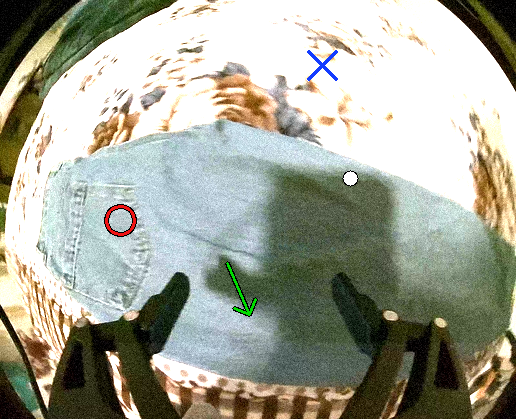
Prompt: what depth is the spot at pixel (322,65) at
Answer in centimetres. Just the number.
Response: 20.7

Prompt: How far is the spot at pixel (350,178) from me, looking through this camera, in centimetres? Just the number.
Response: 17.4

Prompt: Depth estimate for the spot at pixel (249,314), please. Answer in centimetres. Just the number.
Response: 15.8

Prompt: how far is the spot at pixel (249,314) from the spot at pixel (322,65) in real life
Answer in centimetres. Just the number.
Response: 32.2

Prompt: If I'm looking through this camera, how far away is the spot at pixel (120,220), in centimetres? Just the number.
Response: 18.7

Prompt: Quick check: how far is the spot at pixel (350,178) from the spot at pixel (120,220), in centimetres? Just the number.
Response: 25.2

